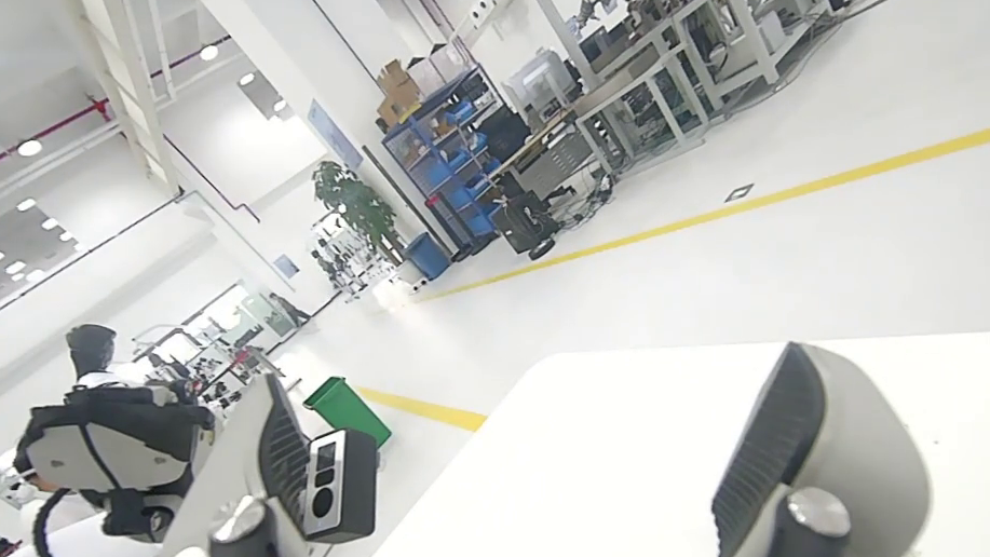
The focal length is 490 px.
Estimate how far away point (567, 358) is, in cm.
69.8
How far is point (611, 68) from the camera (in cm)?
395.6
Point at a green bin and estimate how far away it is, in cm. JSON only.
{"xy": [331, 401], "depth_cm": 275.6}
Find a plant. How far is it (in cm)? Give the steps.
Pixel: (341, 190)
Endpoints: (316, 167), (400, 246)
Apparent span = √((400 − 316)² + (246 − 167)²) = 115 px
Real span ≈ 138.1 cm
Distance = focal length × real span / apparent span = 490 × 138.1 / 115 = 588.4 cm
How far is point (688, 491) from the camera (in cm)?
38.3
